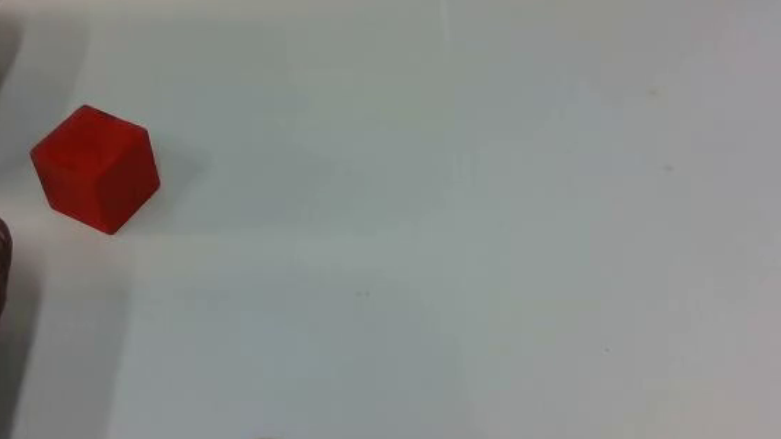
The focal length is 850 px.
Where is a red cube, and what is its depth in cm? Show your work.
Position in the image: (94, 165)
Edges: (56, 209), (138, 126)
Apparent size = √((138 - 56)² + (209 - 126)²) = 117 px
Physical size ≈ 7.4 cm
Depth = focal length × physical size / apparent size = 850 × 7.4 / 117 = 53.8 cm
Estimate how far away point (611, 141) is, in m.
0.565
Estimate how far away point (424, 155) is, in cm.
56.2
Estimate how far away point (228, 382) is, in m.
0.454
